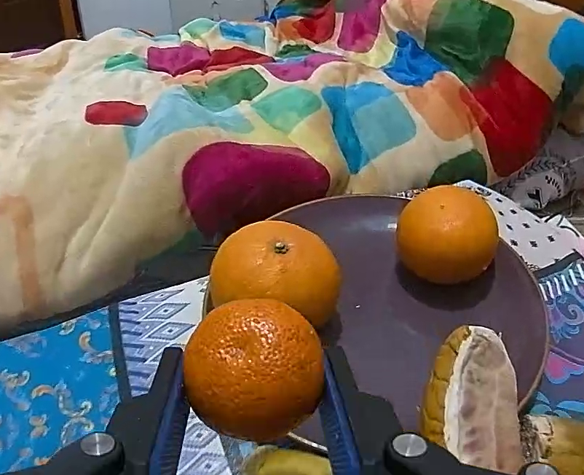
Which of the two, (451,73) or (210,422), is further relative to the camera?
(451,73)

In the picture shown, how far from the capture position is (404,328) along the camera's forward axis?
0.810 ft

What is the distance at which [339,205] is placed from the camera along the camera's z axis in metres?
0.318

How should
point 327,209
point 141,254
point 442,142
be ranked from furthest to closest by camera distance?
point 442,142 → point 141,254 → point 327,209

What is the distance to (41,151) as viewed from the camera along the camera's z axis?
1.489 ft

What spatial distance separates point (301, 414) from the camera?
0.332 feet

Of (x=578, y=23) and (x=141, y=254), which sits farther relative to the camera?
(x=578, y=23)

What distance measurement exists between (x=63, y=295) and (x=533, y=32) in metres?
0.699

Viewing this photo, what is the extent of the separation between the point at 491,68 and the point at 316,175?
372mm

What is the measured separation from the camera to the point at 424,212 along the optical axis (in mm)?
256

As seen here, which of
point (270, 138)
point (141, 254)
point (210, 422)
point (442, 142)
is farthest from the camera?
point (442, 142)

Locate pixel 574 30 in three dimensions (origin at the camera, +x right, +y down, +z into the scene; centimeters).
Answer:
(42.3, -30.4, 51.1)

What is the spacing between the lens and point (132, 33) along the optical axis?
2.945ft

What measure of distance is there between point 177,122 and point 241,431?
0.411m

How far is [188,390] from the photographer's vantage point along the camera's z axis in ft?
0.329

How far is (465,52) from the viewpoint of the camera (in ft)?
2.111

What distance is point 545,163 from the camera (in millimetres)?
624

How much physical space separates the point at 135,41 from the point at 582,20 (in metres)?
0.839

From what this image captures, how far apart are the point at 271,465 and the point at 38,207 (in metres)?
0.378

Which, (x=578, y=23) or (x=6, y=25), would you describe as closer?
(x=578, y=23)

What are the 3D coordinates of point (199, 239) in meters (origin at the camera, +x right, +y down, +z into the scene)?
(-0.090, 0.002, 0.435)

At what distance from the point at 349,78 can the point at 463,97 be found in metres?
0.167

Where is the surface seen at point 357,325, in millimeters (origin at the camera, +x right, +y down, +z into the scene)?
(38, 49, 249)
